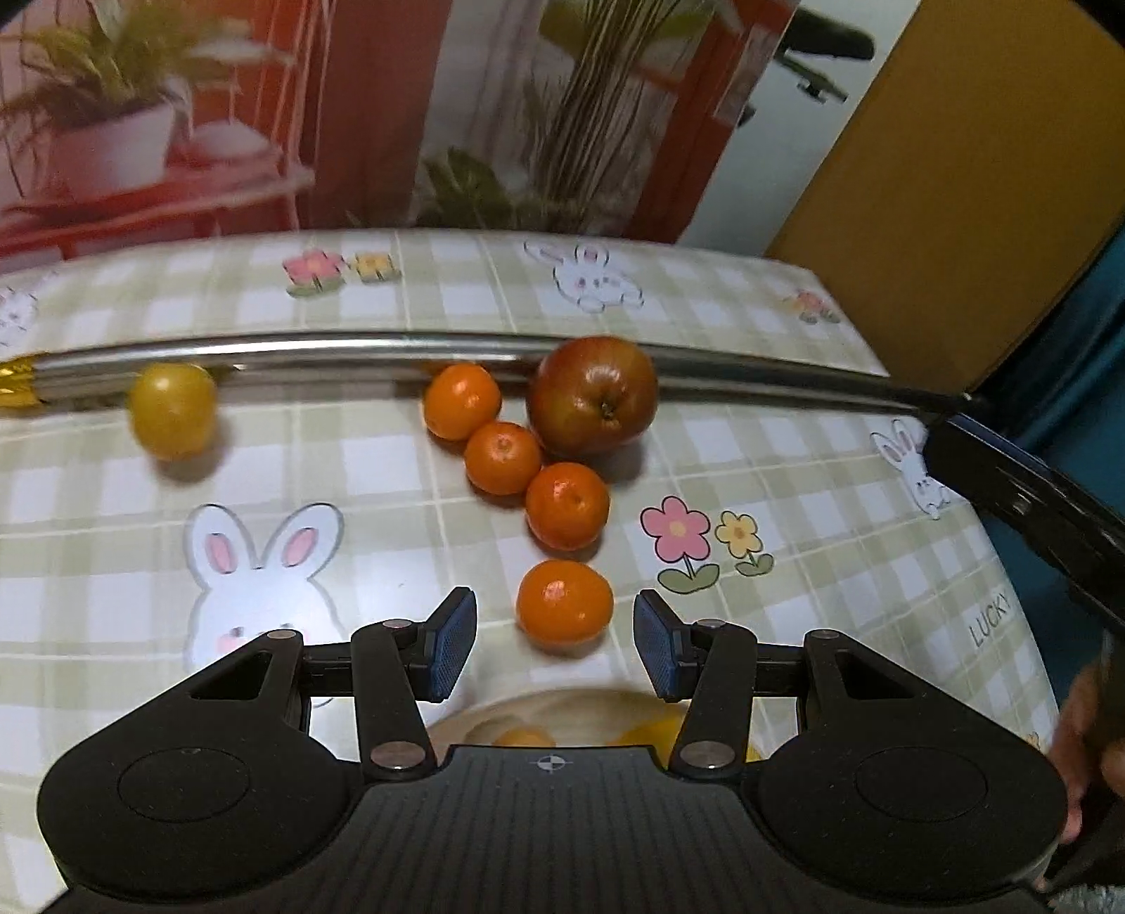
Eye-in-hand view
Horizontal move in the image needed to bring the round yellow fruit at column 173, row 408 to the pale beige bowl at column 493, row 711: right.
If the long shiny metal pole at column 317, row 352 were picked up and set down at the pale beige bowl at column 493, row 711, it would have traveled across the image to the right.
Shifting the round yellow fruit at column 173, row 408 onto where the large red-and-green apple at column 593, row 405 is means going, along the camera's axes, 18 centimeters right, 0 centimeters up and 5 centimeters forward.
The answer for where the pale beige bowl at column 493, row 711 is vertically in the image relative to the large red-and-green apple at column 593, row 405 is down.
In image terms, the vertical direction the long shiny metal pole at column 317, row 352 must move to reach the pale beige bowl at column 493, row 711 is down.
